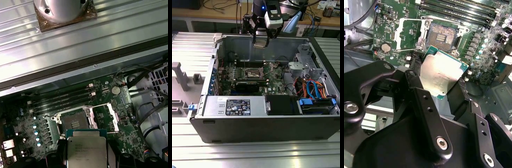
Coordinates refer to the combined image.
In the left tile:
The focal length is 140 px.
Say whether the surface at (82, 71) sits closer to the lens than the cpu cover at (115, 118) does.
yes
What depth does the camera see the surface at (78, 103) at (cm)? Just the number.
32.7
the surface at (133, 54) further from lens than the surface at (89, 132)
yes
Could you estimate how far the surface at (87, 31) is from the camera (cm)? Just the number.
37.7
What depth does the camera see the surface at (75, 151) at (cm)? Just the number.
14.2
